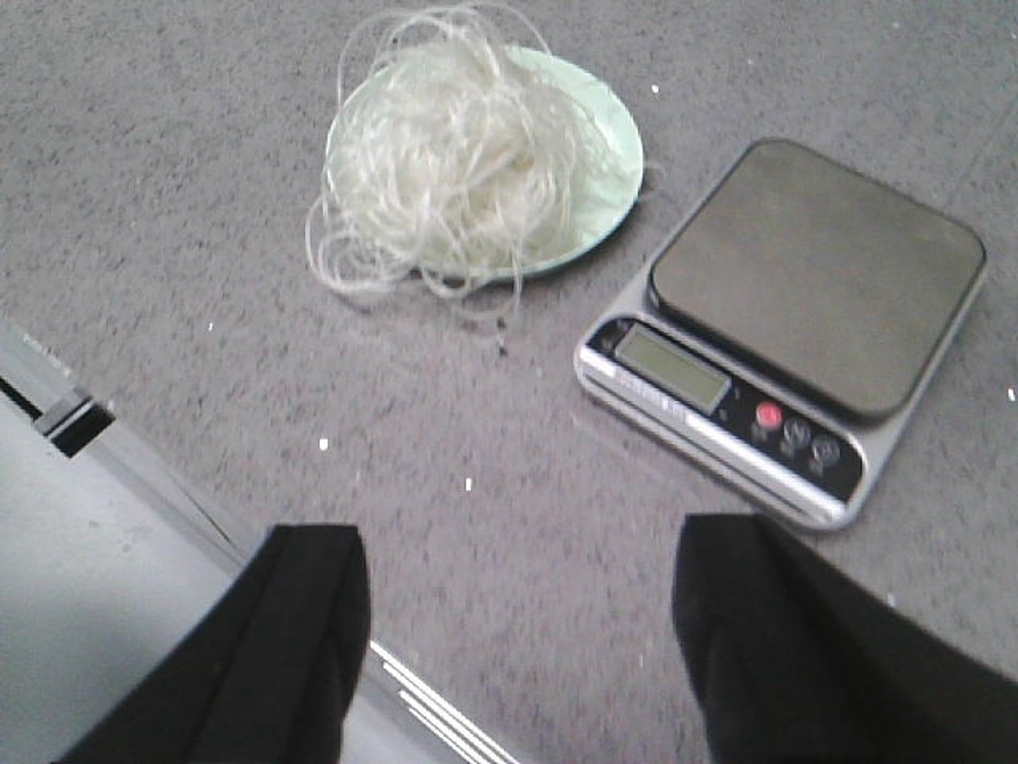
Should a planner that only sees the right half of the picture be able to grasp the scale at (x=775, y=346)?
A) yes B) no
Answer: A) yes
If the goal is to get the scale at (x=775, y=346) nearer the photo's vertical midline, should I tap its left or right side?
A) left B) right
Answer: B) right
